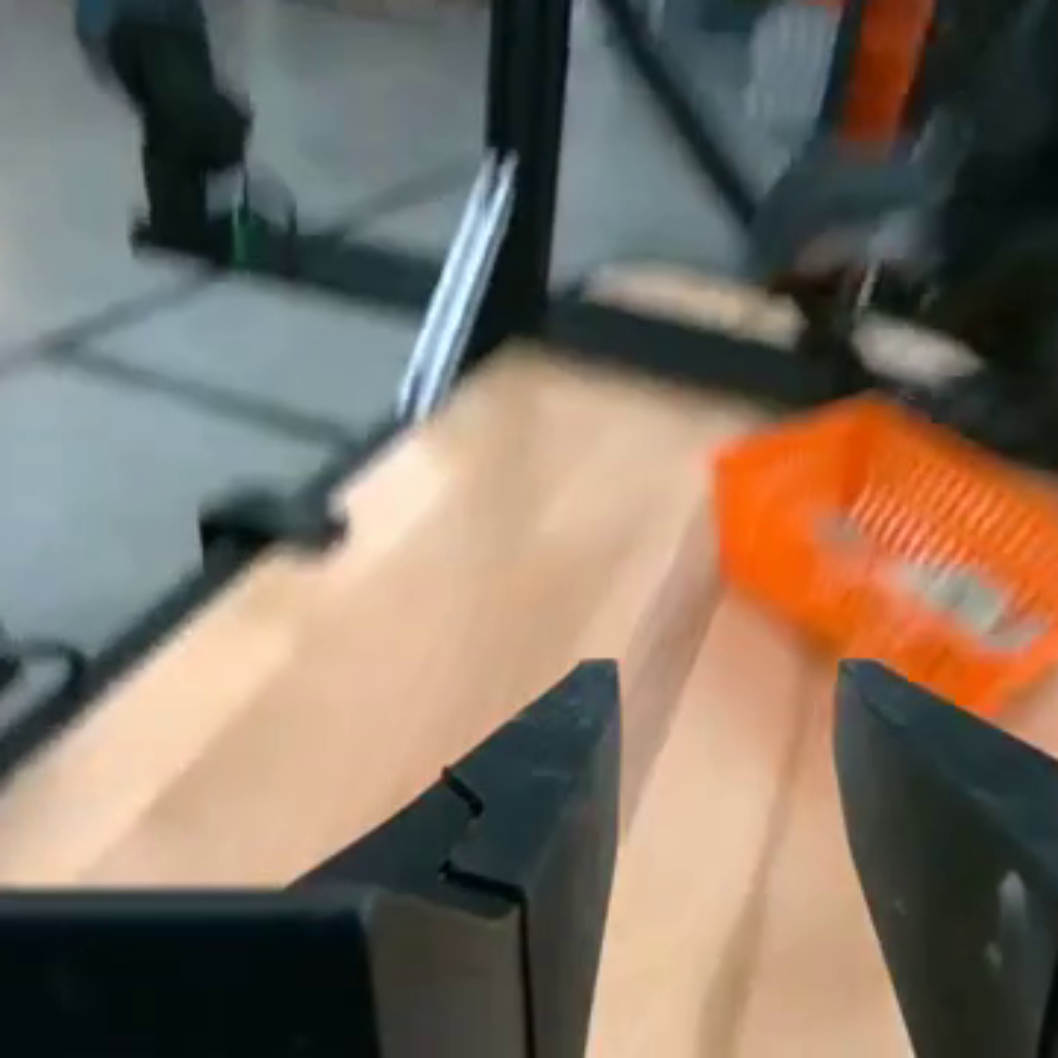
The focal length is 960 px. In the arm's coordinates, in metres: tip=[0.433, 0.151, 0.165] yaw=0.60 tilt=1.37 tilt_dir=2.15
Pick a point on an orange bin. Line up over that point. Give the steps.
Orange bin: at (936, 556)
Where the gripper would land: below the image
Gap right in the image ≈ 0.142 m
Gap up in the image ≈ 0.277 m
Image right, in the arm's axes = (cos(yaw), sin(yaw)) = (cos(0.60), sin(0.60)) = (0.825, 0.565)
Image up, in the arm's axes = (-sin(yaw), cos(yaw)) = (-0.565, 0.825)
Move = gap right · image right + gap up · image up = 0.142 · (0.825, 0.565) + 0.277 · (-0.565, 0.825) = (-0.039, 0.309) m
Target = tip + move = (0.433, 0.151) + (-0.039, 0.309) = (0.394, 0.460) m
Distance to move = √((-0.039)² + 0.309²) = 0.311 m
Lined up already (within 0.02 m)? 0.311 ≥ 0.02, so no
